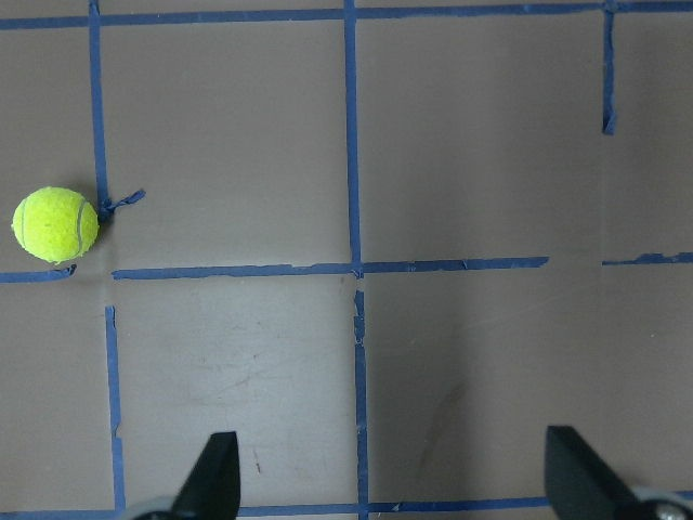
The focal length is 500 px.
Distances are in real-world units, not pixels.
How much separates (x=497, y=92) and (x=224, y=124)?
261 mm

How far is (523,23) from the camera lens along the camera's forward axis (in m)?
0.47

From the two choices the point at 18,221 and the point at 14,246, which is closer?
the point at 18,221

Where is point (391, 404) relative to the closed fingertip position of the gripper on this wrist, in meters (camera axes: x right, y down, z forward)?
(0.028, 0.085, 0.332)

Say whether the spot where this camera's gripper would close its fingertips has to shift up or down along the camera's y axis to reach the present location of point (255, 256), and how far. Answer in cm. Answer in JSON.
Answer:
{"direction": "up", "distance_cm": 6.1}

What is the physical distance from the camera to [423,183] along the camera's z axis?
480 mm

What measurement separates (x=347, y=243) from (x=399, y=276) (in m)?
0.06

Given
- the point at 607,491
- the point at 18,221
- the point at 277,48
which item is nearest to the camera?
the point at 607,491

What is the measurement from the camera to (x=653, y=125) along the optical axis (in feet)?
1.57

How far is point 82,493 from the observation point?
1.625 feet

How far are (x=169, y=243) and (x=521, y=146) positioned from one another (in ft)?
1.15

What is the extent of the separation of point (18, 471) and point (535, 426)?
51.4 centimetres

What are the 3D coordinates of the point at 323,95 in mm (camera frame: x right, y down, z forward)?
(-27, -154, 474)

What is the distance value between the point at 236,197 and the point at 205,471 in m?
0.38

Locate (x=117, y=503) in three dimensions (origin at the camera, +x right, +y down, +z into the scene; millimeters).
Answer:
(-232, 243, 496)

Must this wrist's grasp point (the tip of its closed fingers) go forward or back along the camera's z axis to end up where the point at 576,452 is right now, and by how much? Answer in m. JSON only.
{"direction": "back", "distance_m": 0.033}

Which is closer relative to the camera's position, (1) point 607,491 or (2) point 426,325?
(1) point 607,491

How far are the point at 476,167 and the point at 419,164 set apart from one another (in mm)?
55

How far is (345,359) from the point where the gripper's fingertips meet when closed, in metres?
0.33

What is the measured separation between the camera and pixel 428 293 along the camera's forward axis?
48.6 cm

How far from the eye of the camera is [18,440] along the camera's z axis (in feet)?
1.61

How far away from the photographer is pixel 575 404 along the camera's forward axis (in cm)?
49.3

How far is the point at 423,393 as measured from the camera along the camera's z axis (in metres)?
0.49

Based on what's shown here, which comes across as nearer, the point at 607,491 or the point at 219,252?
the point at 607,491

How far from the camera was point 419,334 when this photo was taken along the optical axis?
0.49m

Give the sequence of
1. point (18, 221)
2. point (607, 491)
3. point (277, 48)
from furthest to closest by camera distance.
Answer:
point (277, 48) → point (18, 221) → point (607, 491)

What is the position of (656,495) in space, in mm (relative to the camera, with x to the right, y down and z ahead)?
(306, 237, 499)
